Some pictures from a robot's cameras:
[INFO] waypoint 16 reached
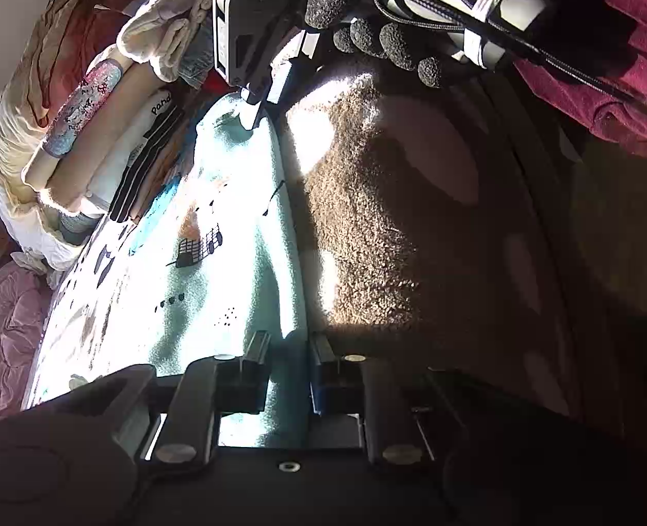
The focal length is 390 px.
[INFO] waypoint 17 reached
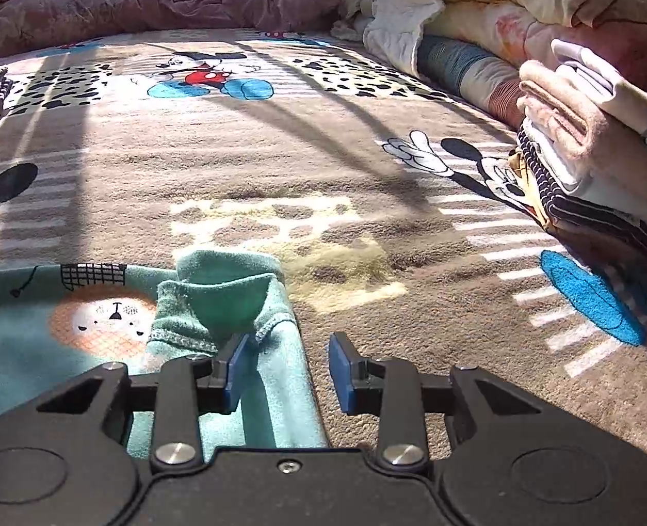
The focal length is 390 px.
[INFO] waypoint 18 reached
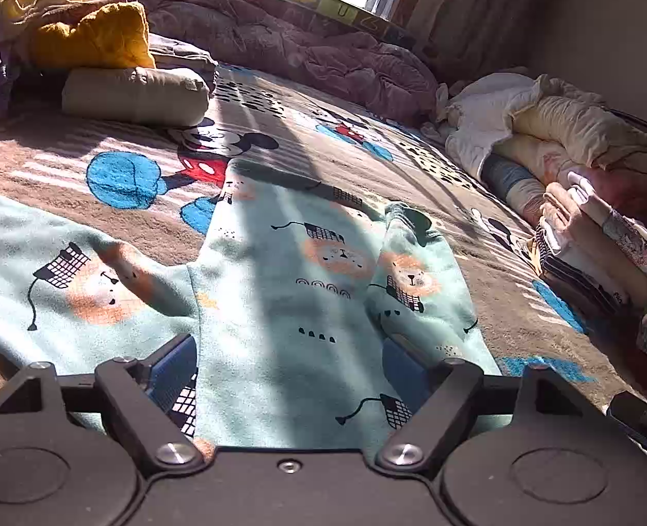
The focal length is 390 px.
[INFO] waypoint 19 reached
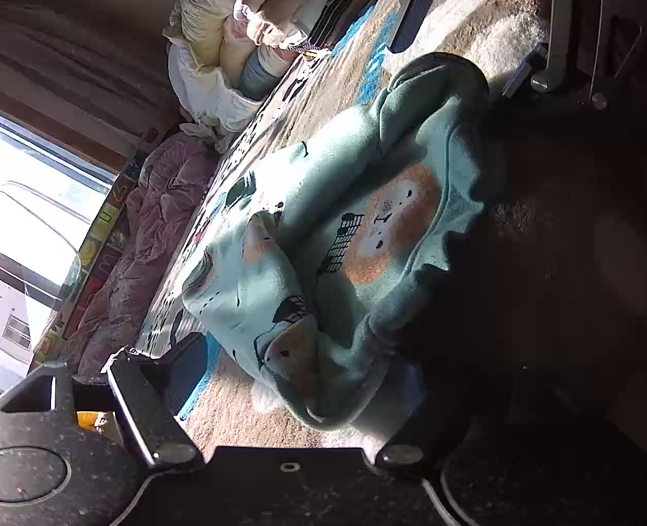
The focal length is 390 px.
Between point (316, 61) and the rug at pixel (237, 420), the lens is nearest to the rug at pixel (237, 420).
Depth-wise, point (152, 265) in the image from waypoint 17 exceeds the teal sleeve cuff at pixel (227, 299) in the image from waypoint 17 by 5.6cm.
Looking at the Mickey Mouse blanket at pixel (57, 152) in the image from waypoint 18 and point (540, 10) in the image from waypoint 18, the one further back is point (540, 10) in the image from waypoint 18.
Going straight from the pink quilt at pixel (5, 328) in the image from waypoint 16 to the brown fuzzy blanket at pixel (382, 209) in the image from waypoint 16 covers 158.7cm.
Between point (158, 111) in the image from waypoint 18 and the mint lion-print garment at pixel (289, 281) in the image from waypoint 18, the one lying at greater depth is point (158, 111) in the image from waypoint 18.
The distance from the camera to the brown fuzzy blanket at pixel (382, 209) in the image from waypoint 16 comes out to 16.8cm.
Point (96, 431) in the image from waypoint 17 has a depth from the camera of 5.8cm.
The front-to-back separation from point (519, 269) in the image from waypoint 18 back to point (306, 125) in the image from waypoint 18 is 20.9cm.
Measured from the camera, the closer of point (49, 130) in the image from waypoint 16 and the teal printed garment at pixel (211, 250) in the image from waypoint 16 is the teal printed garment at pixel (211, 250) in the image from waypoint 16.
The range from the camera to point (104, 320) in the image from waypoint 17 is 17.5cm.
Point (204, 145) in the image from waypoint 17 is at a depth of 34.9cm.
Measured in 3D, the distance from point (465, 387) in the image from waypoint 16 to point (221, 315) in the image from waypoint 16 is 14.1cm.
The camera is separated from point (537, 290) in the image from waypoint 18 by 52.8cm.
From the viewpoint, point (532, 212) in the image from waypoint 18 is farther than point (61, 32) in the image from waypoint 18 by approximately 53.4cm.
